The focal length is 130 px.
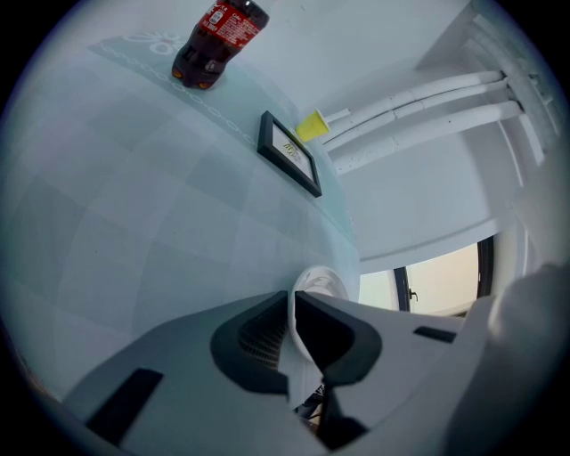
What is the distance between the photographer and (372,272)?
761 millimetres

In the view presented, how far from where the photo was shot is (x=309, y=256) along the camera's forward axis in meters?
0.18

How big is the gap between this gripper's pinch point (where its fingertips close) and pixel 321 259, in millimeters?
110

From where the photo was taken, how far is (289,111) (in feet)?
1.08

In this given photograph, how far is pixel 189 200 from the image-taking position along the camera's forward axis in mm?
82

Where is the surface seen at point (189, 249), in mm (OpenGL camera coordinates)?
(-62, -13, -75)

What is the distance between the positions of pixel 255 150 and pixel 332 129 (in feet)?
2.02

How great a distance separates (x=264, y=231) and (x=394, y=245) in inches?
34.01

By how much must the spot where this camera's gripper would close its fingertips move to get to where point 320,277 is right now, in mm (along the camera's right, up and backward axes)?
(36, -10, -56)

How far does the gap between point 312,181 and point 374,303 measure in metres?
1.41

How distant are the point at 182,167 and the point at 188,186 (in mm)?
17

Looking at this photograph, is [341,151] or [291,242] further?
[341,151]

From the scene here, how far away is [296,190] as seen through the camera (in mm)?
208

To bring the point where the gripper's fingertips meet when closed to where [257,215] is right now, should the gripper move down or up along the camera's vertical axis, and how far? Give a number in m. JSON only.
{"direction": "up", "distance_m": 0.066}

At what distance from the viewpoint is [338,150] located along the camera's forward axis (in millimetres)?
573

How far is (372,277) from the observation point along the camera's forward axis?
104.3 cm

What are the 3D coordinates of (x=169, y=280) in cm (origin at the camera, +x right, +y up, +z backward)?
(-6.7, -3.0, -6.0)

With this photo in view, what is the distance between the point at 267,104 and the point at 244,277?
337 millimetres

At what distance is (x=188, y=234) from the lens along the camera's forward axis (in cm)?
7.7

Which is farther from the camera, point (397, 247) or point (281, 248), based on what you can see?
point (397, 247)

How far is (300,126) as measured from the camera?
0.30m

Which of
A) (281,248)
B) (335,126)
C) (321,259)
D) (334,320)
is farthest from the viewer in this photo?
(335,126)

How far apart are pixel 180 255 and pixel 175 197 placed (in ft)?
0.13

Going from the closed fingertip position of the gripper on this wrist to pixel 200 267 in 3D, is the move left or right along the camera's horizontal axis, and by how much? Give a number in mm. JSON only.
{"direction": "left", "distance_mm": 63}

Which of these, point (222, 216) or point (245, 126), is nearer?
point (222, 216)

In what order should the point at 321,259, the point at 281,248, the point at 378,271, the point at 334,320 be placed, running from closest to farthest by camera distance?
the point at 334,320 → the point at 281,248 → the point at 321,259 → the point at 378,271

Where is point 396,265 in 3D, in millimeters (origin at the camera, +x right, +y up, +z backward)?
(675, -226, -670)
